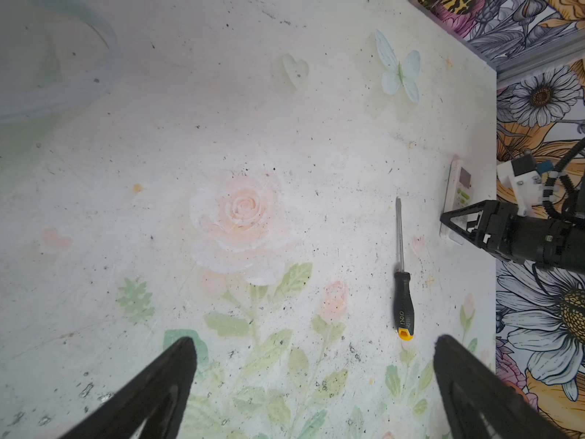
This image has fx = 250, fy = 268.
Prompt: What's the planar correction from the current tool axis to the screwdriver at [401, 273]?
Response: right: 127 mm and down: 148 mm

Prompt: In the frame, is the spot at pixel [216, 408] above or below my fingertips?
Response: below

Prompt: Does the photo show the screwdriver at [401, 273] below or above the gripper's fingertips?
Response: above

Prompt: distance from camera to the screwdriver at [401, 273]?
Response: approx. 357 mm

